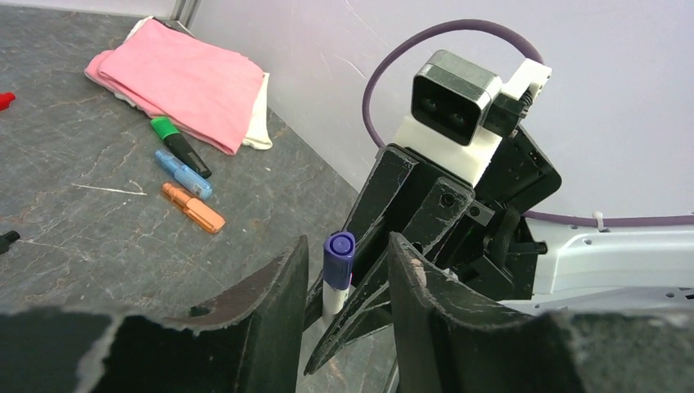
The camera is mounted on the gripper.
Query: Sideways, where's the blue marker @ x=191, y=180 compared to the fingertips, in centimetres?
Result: 19.6 cm left
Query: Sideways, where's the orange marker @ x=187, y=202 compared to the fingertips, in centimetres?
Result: 19.5 cm left
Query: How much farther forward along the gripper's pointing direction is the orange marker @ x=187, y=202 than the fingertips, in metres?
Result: ~0.185 m
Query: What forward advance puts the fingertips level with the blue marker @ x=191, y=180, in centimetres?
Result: ~21.6 cm
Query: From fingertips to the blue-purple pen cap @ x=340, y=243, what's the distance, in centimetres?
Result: ~1.2 cm
